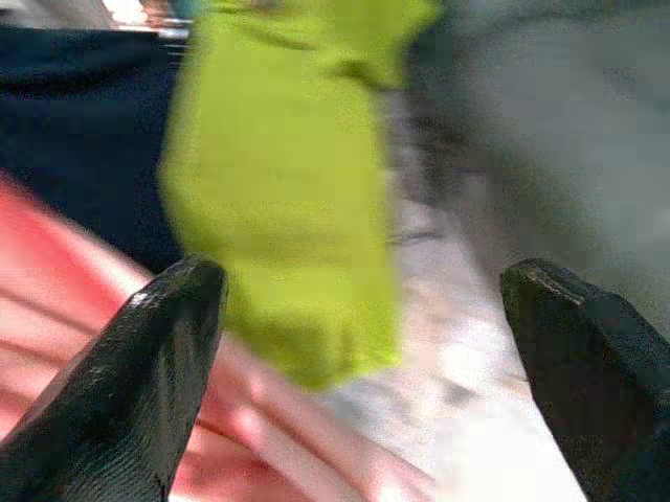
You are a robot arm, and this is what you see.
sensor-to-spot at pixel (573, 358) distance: 7.5 centimeters
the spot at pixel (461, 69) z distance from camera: 85.1 centimeters
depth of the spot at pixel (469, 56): 83.8 centimeters
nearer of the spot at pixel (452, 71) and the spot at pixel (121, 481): The spot at pixel (121, 481)
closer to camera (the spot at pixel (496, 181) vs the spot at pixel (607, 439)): The spot at pixel (607, 439)
